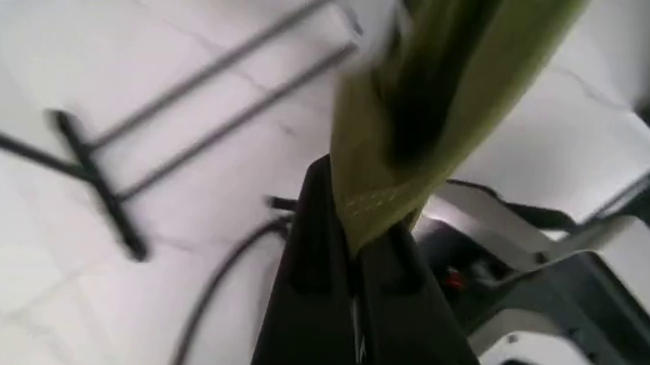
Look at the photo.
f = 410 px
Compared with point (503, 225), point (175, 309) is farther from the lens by 21.4 cm.
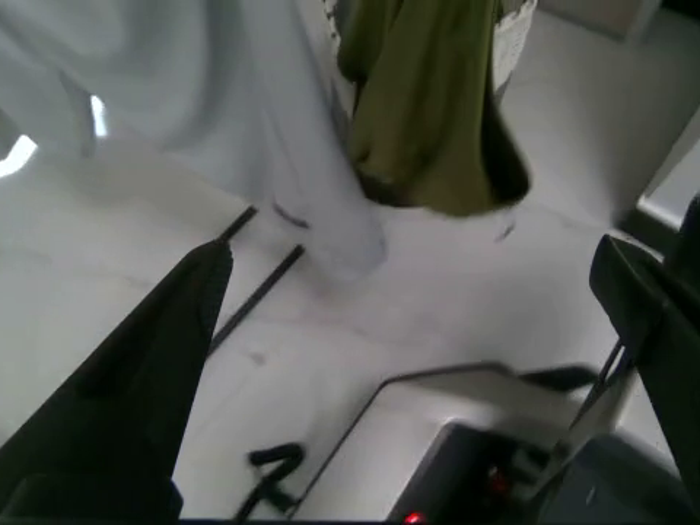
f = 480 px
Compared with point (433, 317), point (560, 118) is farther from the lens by 21.0 cm.
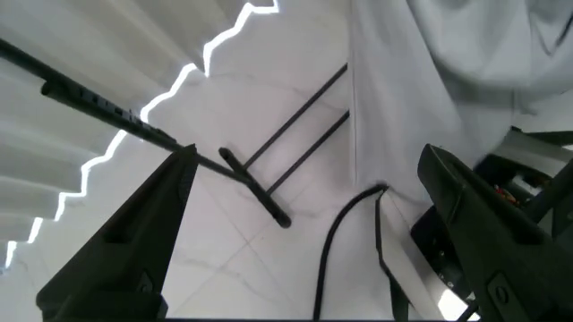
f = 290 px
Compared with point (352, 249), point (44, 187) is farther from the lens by 24.7 cm.
